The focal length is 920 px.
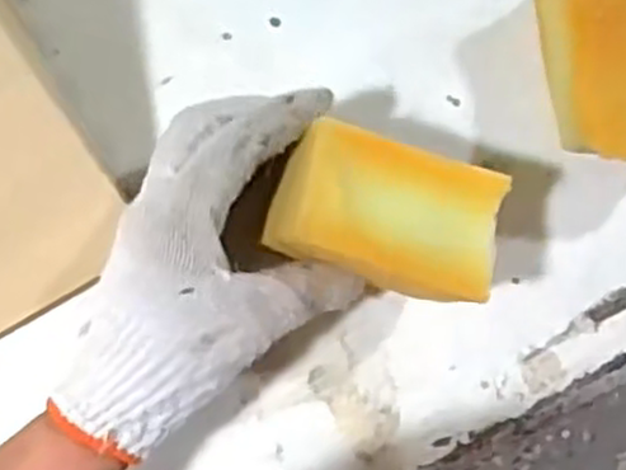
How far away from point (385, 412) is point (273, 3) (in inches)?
7.64

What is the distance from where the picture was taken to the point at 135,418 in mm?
342

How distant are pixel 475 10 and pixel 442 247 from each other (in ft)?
0.454

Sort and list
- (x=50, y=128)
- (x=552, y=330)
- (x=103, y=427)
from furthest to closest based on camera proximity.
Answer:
(x=552, y=330)
(x=50, y=128)
(x=103, y=427)

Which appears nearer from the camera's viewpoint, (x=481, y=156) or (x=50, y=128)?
(x=50, y=128)

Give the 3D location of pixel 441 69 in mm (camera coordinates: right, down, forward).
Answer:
(60, -76, 429)

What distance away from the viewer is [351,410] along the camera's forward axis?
1.342 feet

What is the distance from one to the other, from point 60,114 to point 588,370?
25.2 centimetres

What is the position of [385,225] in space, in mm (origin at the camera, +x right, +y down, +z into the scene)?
(28, -4, 351)

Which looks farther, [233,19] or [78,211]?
[233,19]

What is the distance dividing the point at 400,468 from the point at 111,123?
0.202m

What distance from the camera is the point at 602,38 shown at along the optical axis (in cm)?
37.9

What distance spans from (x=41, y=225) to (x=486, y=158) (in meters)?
0.197

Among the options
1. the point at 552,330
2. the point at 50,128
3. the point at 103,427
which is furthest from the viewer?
the point at 552,330

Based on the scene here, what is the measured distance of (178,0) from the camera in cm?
43.5

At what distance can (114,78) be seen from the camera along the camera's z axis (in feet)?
1.411

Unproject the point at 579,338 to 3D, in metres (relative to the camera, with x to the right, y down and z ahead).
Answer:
(0.121, 0.047, 0.411)

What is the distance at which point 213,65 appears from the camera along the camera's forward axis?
1.417 feet

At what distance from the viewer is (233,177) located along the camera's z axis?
14.00 inches

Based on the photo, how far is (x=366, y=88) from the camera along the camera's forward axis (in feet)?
1.402

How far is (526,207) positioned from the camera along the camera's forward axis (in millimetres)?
420

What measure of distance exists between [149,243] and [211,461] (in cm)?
11.4

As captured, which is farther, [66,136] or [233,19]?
[233,19]
